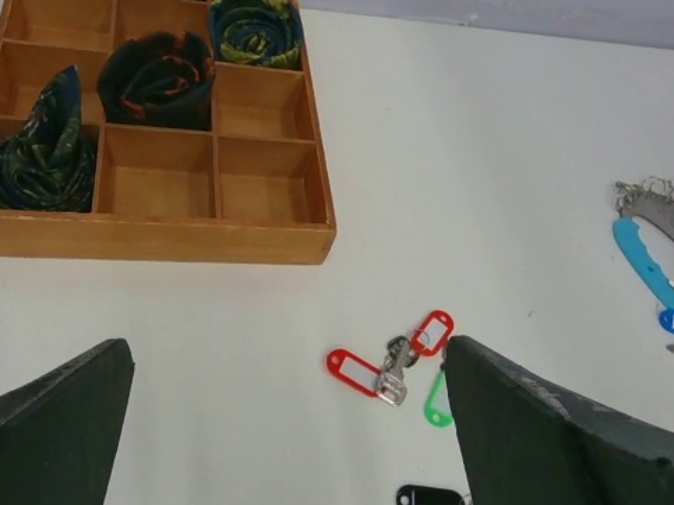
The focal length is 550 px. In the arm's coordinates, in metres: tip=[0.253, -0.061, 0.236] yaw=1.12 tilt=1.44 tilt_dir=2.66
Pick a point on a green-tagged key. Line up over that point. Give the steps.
Green-tagged key: pixel (436, 408)
Spot straight below the gripper: (219, 498)
Offset right in the picture ~ 0.153 m
Offset up in the picture ~ 0.066 m
Picture right, in the arm's axes = (cos(yaw), sin(yaw)) = (cos(1.12), sin(1.12)) = (0.436, 0.900)
Picture up, in the arm's axes = (-sin(yaw), cos(yaw)) = (-0.900, 0.436)
Move = offset right * picture right + offset up * picture up = 0.153 * (0.436, 0.900) + 0.066 * (-0.900, 0.436) = (0.007, 0.166) m
New position = tip + move = (0.253, -0.061) + (0.007, 0.166) = (0.260, 0.105) m
Length of the move = sqrt(0.007**2 + 0.166**2) = 0.166 m
Lined up to begin with (within 0.02 m)? 0.166 >= 0.02, so no
